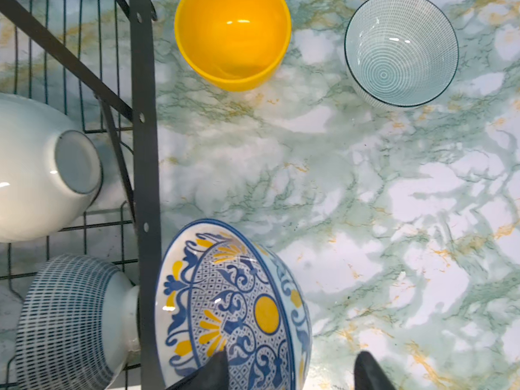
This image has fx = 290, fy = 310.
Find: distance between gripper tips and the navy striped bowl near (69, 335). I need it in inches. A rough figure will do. 7 inches
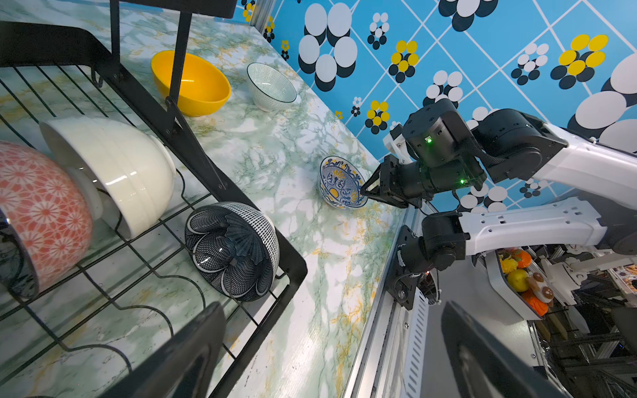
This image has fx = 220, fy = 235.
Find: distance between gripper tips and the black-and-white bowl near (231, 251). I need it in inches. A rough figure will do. 9 inches
